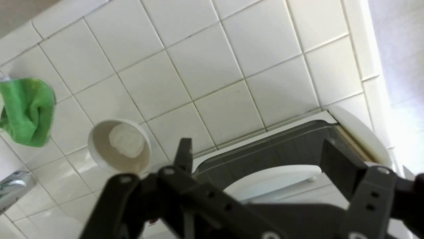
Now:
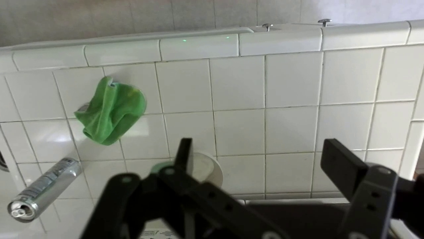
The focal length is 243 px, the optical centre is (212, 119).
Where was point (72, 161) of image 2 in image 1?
[19, 173]
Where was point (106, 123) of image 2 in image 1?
[20, 123]
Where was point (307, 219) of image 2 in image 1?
on the gripper
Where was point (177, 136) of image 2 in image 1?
[98, 114]
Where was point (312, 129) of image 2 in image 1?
[228, 52]
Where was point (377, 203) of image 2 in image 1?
on the gripper
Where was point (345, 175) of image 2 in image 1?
on the gripper
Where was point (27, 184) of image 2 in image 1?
hidden
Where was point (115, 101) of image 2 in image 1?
[22, 98]
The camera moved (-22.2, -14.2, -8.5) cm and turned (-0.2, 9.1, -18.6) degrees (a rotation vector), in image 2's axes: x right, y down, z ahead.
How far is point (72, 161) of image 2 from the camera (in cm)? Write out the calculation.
In image 1: (19, 173)
Lens distortion: small
With the camera's turn undone = (19, 173) rotated by (0.2, -9.1, 18.6) degrees = (-62, 99)
Parallax in x = -62 - 72 = -134 px
Pixels from centre = -62 - 212 = -274 px
Depth = (focal length * move right - pixels from centre * move ahead) / parallax = (243 * (-22.2) - (-274) * (-8.5)) / (-134) = (-5394.6 - 2329) / (-134) = -7723.6 / (-134) = 57.6 cm
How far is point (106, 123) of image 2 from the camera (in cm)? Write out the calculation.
In image 1: (20, 123)
Lens distortion: small
With the camera's turn undone = (20, 123) rotated by (0.2, -9.1, 18.6) degrees = (-41, 45)
Parallax in x = -41 - 106 = -147 px
Pixels from centre = -41 - 212 = -253 px
Depth = (focal length * move right - pixels from centre * move ahead) / parallax = (243 * (-22.2) - (-253) * (-8.5)) / (-147) = (-5394.6 - 2150.5) / (-147) = -7545.1 / (-147) = 51.3 cm
